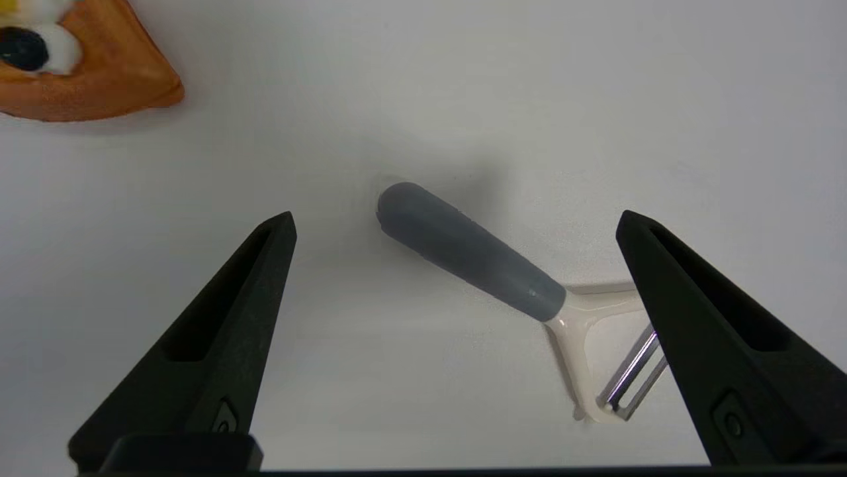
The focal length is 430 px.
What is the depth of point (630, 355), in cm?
19.7
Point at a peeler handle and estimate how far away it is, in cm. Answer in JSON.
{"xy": [421, 220], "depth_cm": 16.7}
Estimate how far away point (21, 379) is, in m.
0.192
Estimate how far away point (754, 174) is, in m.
0.191
